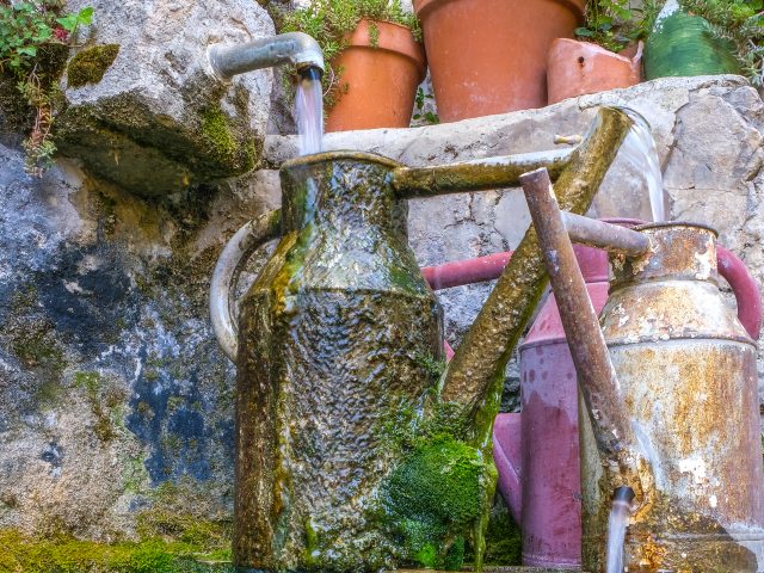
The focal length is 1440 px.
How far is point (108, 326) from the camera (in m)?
1.810
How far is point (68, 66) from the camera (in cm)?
174.3
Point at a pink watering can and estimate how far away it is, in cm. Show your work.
Location: (556, 406)
Edges: (523, 564), (621, 220)
Span in the image = sqrt((621 - 523)^2 + (564 - 220)^2) = 358 px
Actual span ≈ 40.8 cm
Depth = focal length * actual span / span in the image = 1440 * 40.8 / 358 = 164.1 cm
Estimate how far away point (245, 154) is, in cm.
185.9
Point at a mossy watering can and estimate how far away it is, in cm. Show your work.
Location: (353, 368)
Edges: (321, 568), (386, 160)
Span in the image = sqrt((386 - 321)^2 + (568 - 160)^2) = 413 px
Actual span ≈ 41.6 cm
Depth = focal length * actual span / span in the image = 1440 * 41.6 / 413 = 145.0 cm
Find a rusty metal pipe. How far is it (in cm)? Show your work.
Location: (580, 321)
Edges: (533, 173), (635, 469)
Span in the image = sqrt((635 - 533)^2 + (469 - 173)^2) = 313 px
Actual span ≈ 29.2 cm
Depth = focal length * actual span / span in the image = 1440 * 29.2 / 313 = 134.3 cm
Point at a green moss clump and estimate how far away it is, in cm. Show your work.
Location: (437, 500)
Edges: (423, 566), (451, 438)
Span in the image = sqrt((451 - 423)^2 + (566 - 438)^2) = 131 px
Actual span ≈ 12.9 cm
Depth = focal length * actual span / span in the image = 1440 * 12.9 / 131 = 141.8 cm
